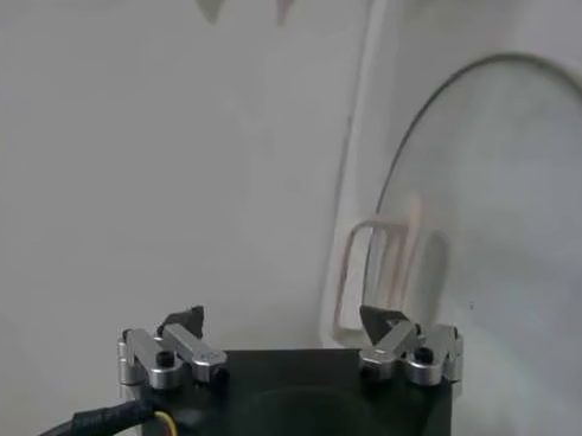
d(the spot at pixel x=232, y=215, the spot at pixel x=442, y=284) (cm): 40
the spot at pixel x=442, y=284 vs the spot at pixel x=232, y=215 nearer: spot at pixel x=442, y=284
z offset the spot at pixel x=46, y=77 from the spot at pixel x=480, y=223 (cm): 33
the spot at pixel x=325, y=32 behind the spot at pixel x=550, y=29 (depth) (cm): 37
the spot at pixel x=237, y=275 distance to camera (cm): 63
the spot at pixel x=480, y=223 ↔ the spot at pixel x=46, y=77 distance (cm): 62
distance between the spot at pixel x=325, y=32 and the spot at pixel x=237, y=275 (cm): 39
